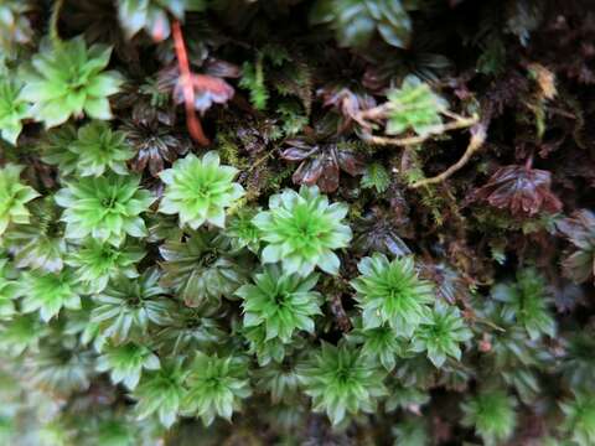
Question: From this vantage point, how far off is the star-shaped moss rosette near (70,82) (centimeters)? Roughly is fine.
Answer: Its depth is about 10 cm.

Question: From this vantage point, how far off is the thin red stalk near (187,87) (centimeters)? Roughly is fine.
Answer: Its depth is about 10 cm.

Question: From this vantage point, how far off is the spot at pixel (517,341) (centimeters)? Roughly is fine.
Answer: Its depth is about 12 cm.

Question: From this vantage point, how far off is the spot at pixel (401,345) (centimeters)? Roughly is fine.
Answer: Its depth is about 11 cm.

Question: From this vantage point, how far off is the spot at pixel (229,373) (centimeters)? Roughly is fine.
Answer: Its depth is about 12 cm.

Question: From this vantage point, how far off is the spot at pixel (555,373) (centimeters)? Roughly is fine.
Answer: Its depth is about 13 cm.

